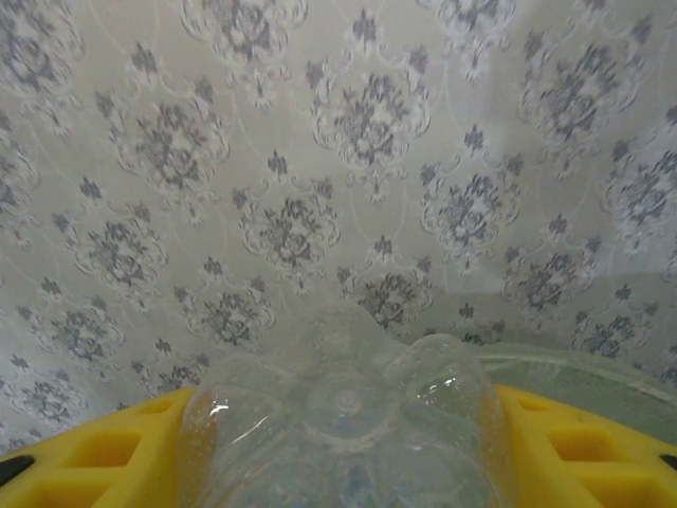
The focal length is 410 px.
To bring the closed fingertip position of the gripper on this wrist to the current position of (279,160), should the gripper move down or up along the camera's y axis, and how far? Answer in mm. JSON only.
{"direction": "up", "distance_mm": 91}

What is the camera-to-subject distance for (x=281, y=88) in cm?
22.3

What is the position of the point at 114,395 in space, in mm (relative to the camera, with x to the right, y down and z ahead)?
(-188, 117, 341)

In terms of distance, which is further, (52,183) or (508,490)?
(52,183)

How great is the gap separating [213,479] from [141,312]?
0.260 metres

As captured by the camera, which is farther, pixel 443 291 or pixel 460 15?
pixel 443 291

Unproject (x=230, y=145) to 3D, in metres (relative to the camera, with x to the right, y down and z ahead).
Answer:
(-0.063, -0.063, 0.238)

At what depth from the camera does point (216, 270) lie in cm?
28.1

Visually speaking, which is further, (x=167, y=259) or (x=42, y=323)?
(x=42, y=323)

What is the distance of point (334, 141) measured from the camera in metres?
0.238

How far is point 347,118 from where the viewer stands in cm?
23.2

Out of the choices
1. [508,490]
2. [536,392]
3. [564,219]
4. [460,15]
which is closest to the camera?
[508,490]

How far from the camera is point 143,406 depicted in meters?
0.082

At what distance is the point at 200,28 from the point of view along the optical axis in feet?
0.681

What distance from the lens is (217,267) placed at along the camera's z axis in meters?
0.280

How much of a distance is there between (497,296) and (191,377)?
0.246 m

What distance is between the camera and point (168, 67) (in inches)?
8.51

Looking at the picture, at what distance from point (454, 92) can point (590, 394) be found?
18.8 cm

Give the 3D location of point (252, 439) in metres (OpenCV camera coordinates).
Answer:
(-0.016, 0.033, 0.073)

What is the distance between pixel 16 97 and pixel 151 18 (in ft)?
0.293

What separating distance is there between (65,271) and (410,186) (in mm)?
238

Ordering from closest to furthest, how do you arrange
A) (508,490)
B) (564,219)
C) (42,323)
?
(508,490) → (564,219) → (42,323)

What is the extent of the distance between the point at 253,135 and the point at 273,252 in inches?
3.05

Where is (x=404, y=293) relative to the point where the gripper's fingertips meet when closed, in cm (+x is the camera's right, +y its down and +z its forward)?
(4.5, -0.7, 20.2)

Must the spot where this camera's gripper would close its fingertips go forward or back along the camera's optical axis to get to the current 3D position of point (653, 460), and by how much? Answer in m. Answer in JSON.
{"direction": "back", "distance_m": 0.033}

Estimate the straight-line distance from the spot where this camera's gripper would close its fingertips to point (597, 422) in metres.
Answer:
0.049

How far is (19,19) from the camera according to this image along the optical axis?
20.4 cm
